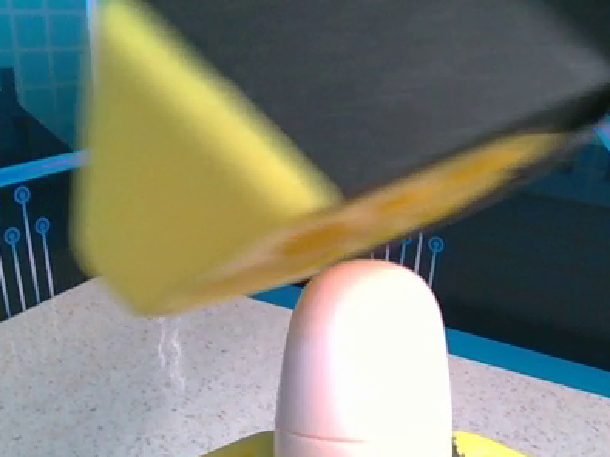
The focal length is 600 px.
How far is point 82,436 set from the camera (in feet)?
1.585

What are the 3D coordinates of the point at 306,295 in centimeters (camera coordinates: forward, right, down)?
(7.4, 0.0, 0.8)

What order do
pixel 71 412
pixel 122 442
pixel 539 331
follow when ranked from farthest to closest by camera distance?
pixel 539 331 → pixel 71 412 → pixel 122 442

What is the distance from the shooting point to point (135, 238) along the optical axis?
77 mm

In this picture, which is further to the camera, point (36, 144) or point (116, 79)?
point (36, 144)

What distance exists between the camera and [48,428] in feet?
1.608

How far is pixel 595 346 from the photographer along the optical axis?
602 millimetres

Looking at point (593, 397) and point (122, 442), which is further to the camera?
point (593, 397)

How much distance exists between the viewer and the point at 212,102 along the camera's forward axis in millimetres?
62

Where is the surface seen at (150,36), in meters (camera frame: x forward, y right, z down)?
(0.064, -0.016, -0.020)

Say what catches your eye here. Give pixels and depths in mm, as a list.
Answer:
- pink case (360, 422): 64 mm

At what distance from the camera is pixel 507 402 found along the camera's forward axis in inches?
21.10

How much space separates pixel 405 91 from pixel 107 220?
4.3 centimetres

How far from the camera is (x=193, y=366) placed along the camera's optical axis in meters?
0.577

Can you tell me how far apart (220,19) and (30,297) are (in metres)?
0.680

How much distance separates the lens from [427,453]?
0.213ft

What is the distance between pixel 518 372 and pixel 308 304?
578 mm

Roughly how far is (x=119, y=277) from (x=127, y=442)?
0.440 m
